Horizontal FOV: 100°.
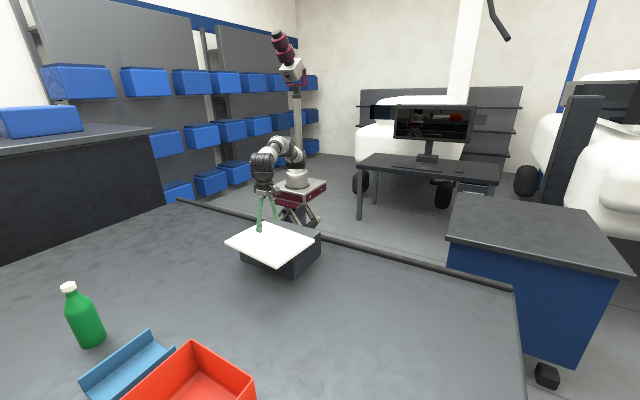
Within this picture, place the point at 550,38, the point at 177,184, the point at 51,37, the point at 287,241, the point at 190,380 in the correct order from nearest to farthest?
the point at 190,380
the point at 287,241
the point at 51,37
the point at 177,184
the point at 550,38

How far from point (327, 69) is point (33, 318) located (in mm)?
6698

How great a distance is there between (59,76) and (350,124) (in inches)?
207.99

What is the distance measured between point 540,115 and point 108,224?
21.150ft

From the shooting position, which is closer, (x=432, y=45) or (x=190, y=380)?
(x=190, y=380)

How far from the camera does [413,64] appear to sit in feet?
18.22

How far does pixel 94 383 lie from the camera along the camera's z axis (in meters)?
0.70

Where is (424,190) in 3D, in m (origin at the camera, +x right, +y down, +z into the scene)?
(1.775, -0.161, 4.572)

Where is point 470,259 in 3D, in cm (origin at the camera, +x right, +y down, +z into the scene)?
(84.1, 33.2, 150.4)

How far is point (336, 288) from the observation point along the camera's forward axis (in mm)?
1033

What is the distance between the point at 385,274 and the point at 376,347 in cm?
34.9

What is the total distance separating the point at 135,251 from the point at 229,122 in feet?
11.53

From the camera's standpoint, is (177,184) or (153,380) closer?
(153,380)

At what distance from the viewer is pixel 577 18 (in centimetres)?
422.4

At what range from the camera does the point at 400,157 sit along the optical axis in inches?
139.53

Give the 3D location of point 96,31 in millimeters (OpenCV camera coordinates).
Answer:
(-2425, -1828, 2921)

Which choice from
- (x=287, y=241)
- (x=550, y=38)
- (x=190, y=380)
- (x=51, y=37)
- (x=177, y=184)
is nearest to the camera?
(x=190, y=380)

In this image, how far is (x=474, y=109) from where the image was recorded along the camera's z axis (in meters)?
2.84

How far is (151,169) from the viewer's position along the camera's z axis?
2.17 meters

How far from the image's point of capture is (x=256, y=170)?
1008mm

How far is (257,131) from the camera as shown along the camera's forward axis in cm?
497.7

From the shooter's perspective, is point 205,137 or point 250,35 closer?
point 205,137

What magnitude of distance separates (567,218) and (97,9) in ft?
15.21
